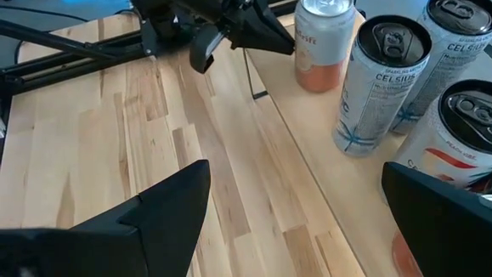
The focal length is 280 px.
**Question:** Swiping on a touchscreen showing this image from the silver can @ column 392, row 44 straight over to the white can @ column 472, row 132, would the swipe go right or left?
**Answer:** Right.

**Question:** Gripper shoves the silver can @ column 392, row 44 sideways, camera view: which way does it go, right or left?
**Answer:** Right.

